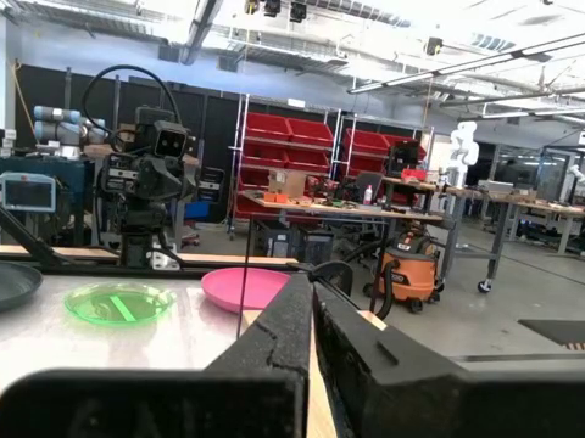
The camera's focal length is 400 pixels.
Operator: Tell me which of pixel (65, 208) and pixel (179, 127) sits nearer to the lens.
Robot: Pixel (179, 127).
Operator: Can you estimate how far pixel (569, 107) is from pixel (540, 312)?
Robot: Approximately 3.32m.
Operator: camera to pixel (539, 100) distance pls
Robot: Approximately 5.27m.
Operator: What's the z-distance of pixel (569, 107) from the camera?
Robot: Approximately 5.27m.
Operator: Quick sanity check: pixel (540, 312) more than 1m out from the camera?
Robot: Yes.
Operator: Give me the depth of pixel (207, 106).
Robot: Approximately 3.86m.
